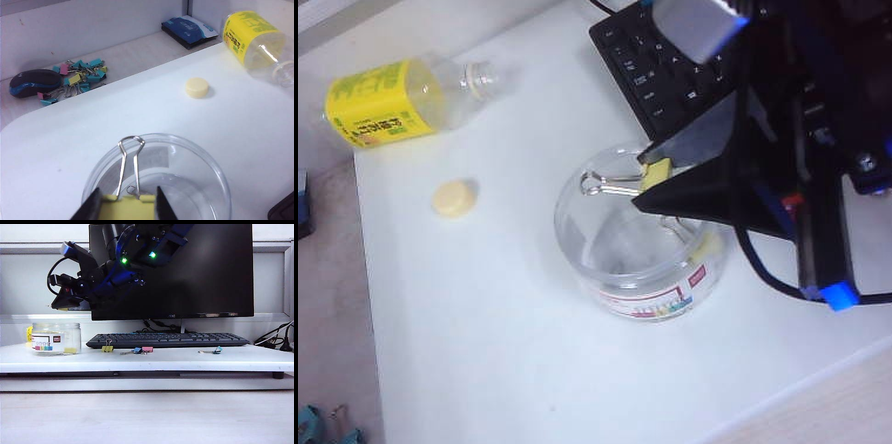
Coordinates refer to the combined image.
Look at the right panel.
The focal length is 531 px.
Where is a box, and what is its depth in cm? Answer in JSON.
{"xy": [636, 232], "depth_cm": 39.1}
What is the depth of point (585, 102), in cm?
47.4
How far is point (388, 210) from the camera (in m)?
0.482
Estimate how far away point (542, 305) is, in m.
0.386
